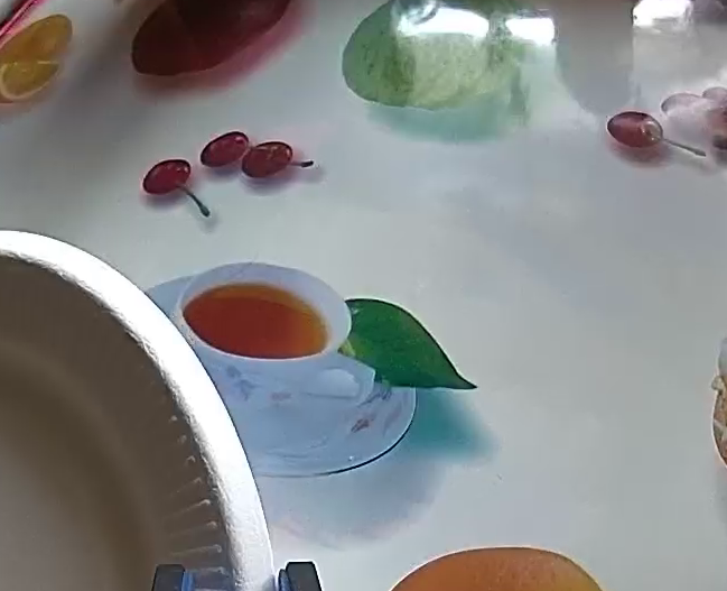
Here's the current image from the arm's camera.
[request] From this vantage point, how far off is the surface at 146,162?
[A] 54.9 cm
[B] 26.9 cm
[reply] B
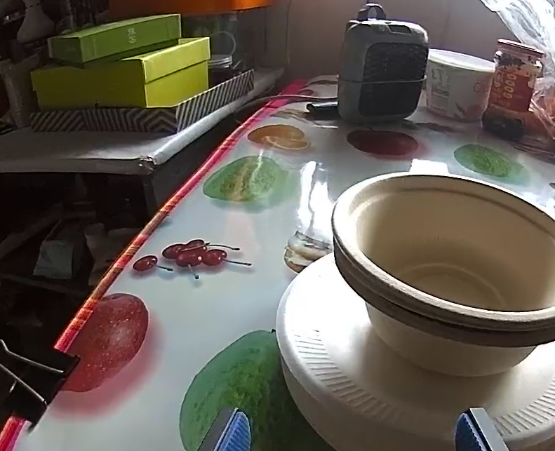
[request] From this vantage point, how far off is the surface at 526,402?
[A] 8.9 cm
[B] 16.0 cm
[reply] B
